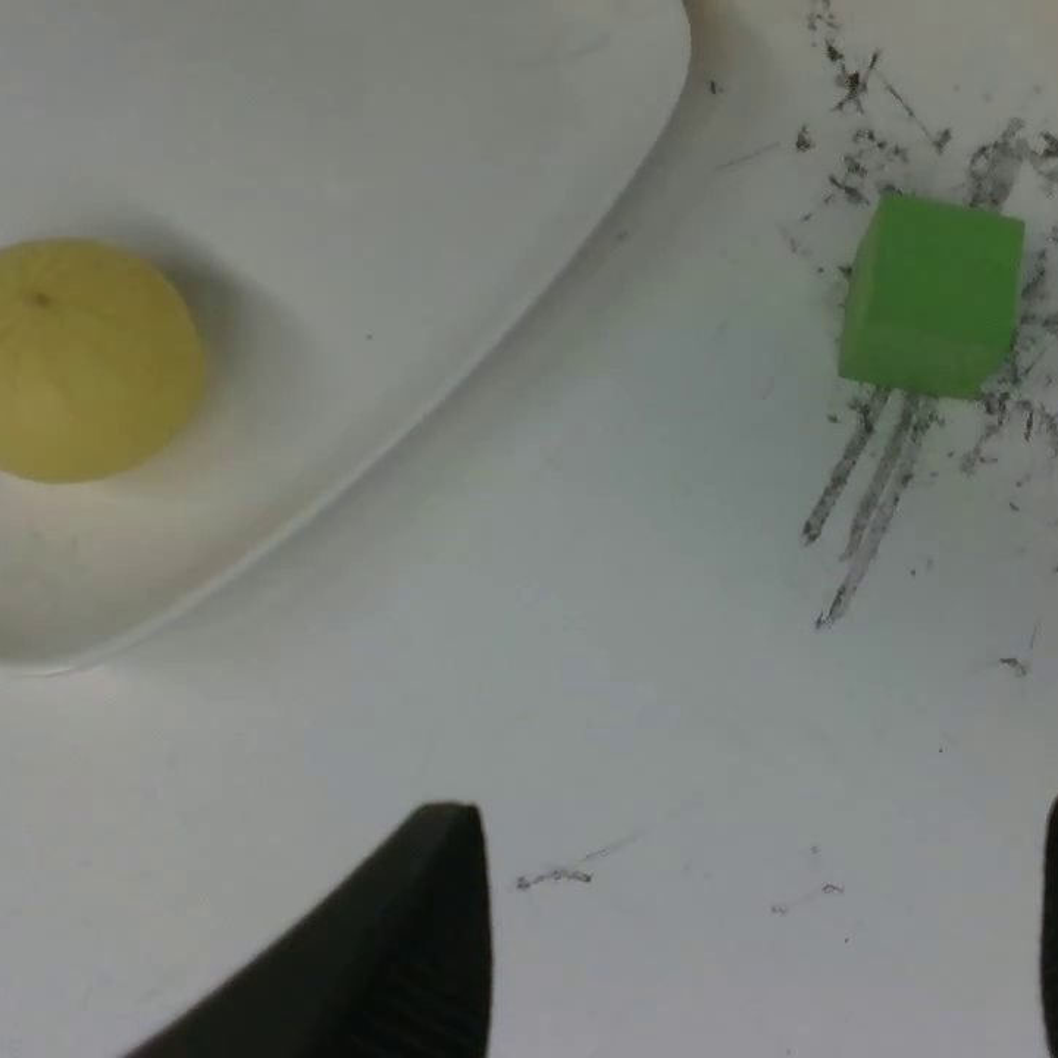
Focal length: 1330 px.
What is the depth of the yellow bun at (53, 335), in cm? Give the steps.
Physical size ≈ 5.3 cm
Edge pixels: (23, 243), (102, 480)
Apparent size = √((102 - 23)² + (480 - 243)²) = 250 px
Distance = focal length × physical size / apparent size = 1330 × 5.3 / 250 = 28.2 cm
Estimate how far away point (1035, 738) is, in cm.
32.2
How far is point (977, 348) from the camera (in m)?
0.313
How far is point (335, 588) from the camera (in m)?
0.314
